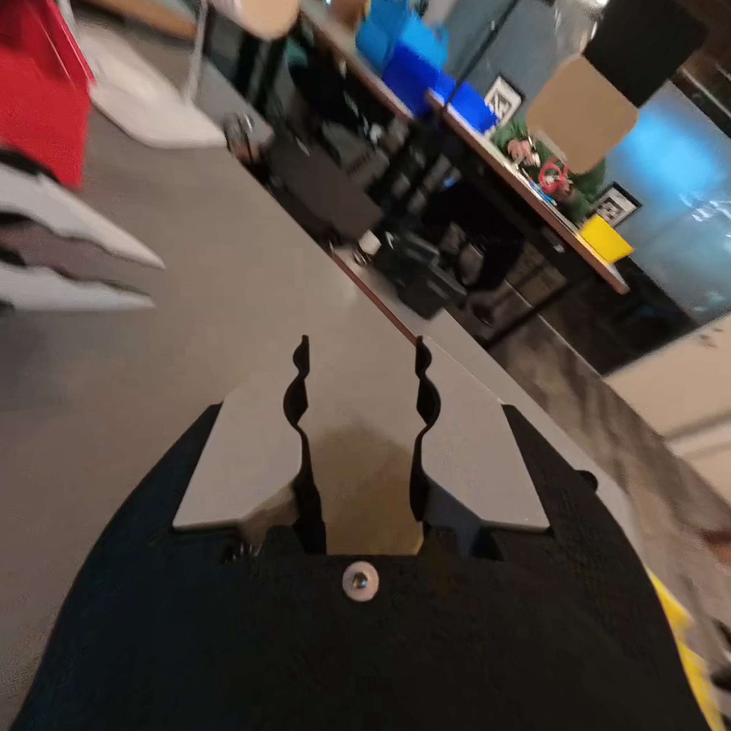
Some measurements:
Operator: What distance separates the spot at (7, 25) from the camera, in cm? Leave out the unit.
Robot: 30.2
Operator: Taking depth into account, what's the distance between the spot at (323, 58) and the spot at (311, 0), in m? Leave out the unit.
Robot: 0.608
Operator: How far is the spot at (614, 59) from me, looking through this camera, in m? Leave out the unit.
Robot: 1.048
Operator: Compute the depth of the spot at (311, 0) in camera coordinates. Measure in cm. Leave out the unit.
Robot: 184.9
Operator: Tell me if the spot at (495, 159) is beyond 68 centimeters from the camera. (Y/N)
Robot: Y
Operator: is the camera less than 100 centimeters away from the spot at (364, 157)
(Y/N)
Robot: N
